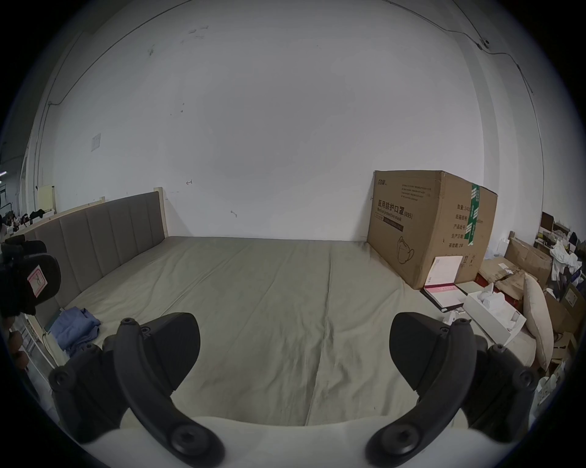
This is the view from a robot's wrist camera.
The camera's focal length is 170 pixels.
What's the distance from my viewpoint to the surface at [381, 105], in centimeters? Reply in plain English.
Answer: The range from the camera to the surface at [381, 105] is 86.4 centimeters.
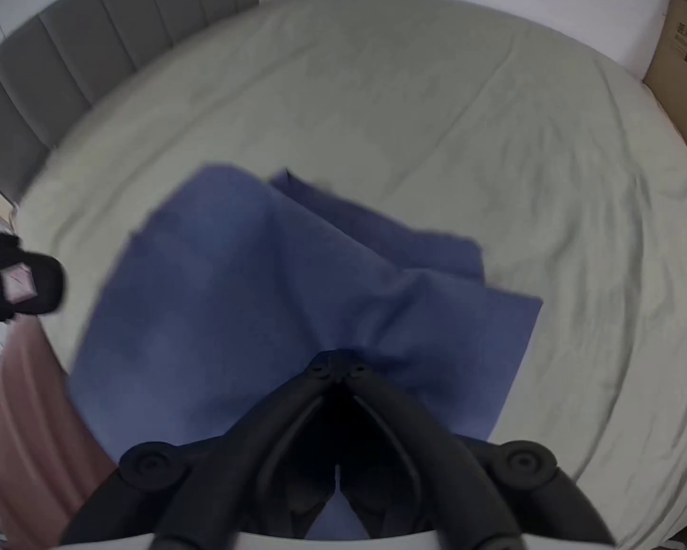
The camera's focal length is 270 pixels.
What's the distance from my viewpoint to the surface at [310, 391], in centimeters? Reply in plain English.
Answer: The range from the camera to the surface at [310, 391] is 8.1 centimeters.
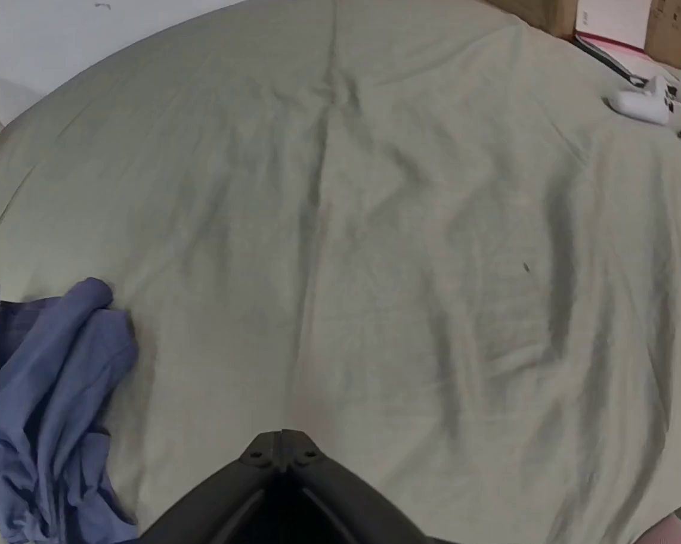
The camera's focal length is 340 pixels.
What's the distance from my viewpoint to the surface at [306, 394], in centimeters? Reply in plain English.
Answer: The range from the camera to the surface at [306, 394] is 16.6 centimeters.
